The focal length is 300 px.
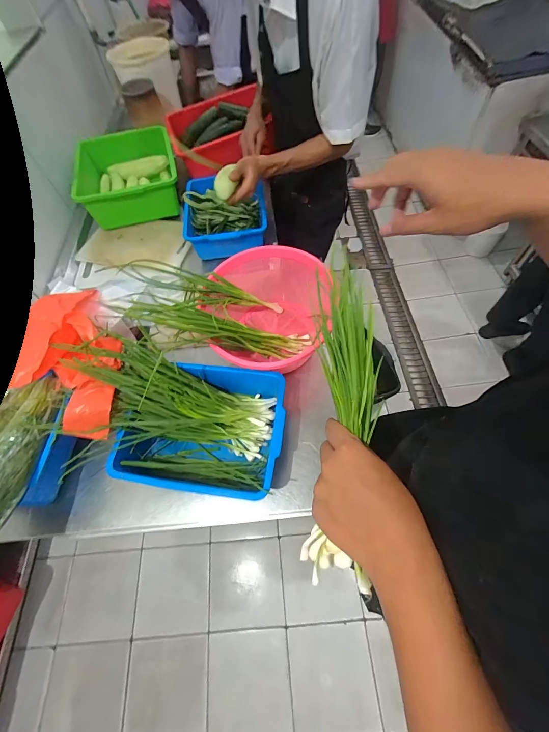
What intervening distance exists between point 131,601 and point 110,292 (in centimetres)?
129.0

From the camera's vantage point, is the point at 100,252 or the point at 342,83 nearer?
the point at 342,83

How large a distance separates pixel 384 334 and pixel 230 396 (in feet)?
4.500

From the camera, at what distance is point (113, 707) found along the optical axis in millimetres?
1085

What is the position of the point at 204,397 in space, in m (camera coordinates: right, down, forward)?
(-0.136, 0.062, 0.579)

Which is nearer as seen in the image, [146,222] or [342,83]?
[342,83]

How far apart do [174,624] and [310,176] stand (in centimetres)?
170.2

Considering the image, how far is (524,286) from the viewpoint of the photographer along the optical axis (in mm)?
1463

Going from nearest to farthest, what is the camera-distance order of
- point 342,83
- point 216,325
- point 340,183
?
point 216,325, point 342,83, point 340,183

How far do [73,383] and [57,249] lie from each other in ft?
2.823

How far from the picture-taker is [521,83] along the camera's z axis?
1.384 metres

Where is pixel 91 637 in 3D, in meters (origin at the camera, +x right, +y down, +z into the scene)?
(-0.721, 1.071, 1.173)

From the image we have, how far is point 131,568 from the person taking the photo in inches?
50.57

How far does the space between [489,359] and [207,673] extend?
1.877m

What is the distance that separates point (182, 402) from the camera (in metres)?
0.569

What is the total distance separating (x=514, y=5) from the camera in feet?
5.156

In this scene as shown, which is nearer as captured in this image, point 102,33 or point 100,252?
point 100,252

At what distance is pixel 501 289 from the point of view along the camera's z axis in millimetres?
1764

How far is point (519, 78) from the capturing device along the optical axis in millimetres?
1371

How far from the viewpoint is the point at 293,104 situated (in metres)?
0.801

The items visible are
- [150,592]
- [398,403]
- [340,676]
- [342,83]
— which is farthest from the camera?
[398,403]

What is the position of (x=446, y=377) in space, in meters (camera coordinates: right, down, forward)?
(0.925, 0.064, 1.595)

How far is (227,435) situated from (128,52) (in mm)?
1427
